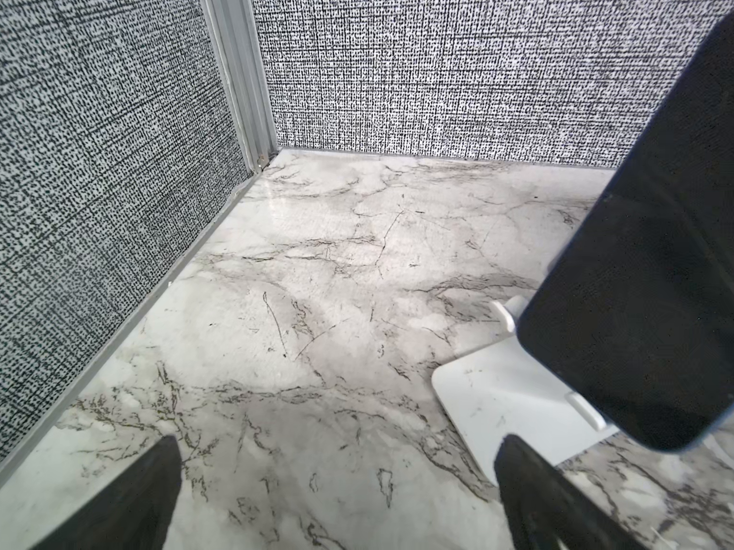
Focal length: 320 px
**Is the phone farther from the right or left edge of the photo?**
left

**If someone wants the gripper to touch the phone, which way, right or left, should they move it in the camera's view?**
right

